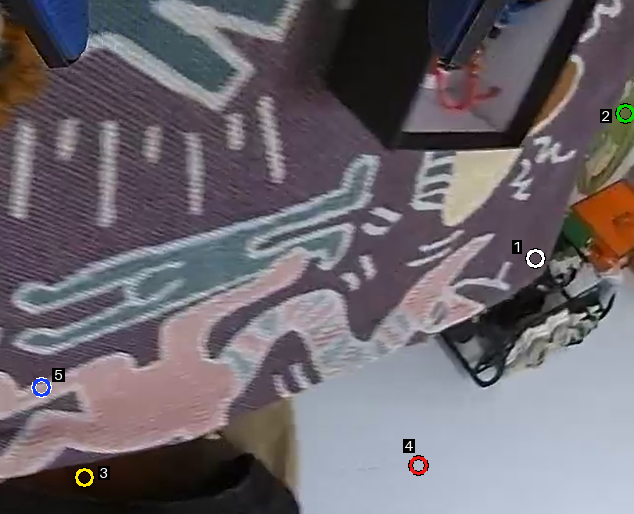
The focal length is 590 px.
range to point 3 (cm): 56.4
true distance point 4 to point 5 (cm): 158.8
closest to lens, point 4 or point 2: point 4
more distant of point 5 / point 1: point 1
